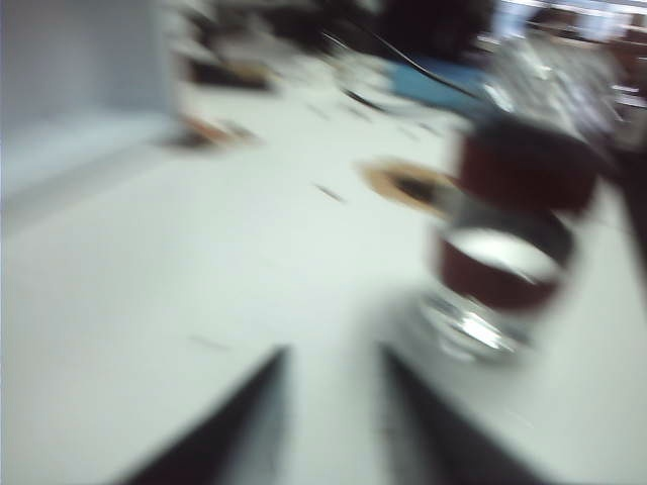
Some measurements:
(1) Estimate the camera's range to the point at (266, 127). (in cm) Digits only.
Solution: 43.5
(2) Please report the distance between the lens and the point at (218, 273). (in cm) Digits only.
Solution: 26.2
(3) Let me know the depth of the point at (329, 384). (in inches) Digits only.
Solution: 8.3
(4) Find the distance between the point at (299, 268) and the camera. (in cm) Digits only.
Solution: 27.3
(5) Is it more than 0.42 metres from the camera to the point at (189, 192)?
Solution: No
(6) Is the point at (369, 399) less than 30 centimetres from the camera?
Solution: Yes
